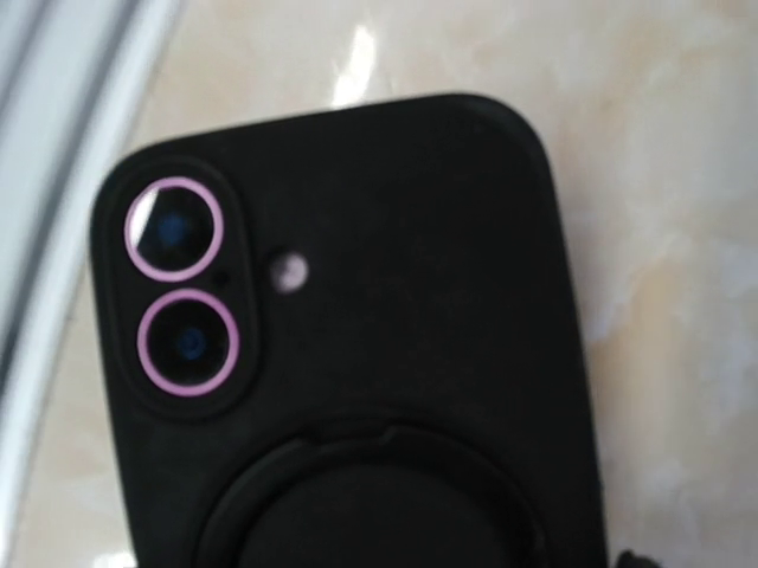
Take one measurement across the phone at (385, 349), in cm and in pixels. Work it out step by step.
Real size ~ 7.6 cm
Edges: (106, 389), (577, 323)
Size in the image = sqrt((577 - 106)**2 + (389 - 323)**2) = 476 px
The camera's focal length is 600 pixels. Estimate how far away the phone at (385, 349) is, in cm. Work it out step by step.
Distance = focal length * real size / size in the image = 600 * 7.6 / 476 = 9.6 cm
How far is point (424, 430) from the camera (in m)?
0.090
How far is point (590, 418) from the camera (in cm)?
9.1
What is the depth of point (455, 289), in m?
0.091
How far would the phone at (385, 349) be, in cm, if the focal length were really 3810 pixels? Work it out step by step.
Distance = focal length * real size / size in the image = 3810 * 7.6 / 476 = 60.8 cm
